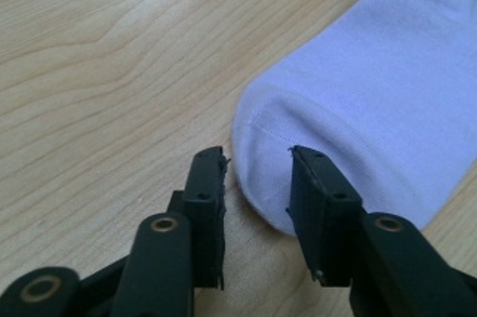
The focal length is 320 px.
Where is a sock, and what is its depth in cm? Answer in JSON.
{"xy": [396, 94], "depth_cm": 13.3}
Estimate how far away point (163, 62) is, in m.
0.138
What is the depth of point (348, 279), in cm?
7.6
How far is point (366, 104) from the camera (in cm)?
13.0
